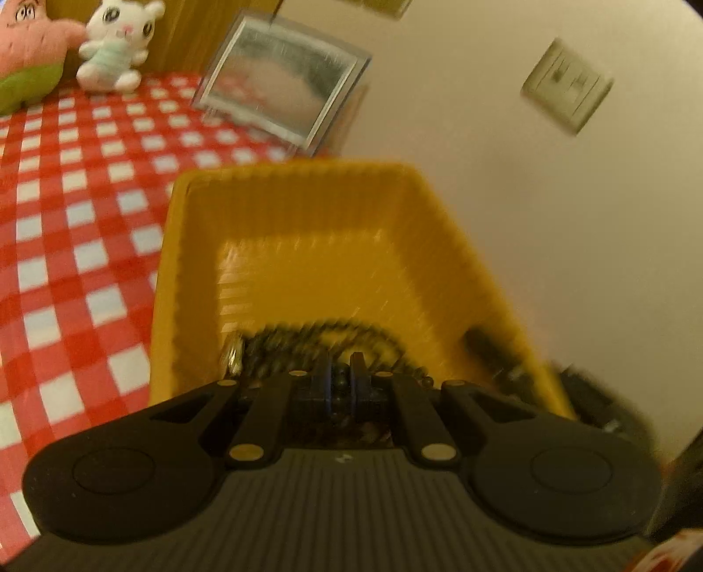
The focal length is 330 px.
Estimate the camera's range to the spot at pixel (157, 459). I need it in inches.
2.0 in

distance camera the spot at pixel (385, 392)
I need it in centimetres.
10.0 cm

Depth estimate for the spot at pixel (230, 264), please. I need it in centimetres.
25.8 cm

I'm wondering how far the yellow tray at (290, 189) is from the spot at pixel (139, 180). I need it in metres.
0.164 m

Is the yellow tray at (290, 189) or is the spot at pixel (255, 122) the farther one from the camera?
The spot at pixel (255, 122)

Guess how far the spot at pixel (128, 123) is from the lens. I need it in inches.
13.0 in

